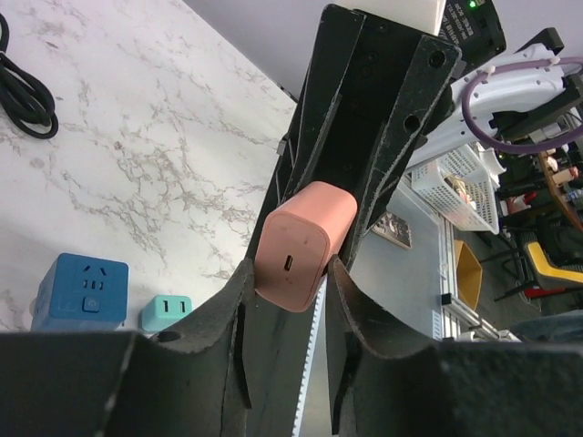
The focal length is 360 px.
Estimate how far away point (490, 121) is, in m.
0.471
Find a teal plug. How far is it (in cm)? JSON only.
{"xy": [165, 309], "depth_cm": 35.3}
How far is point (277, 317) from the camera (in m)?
0.535
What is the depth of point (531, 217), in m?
3.471
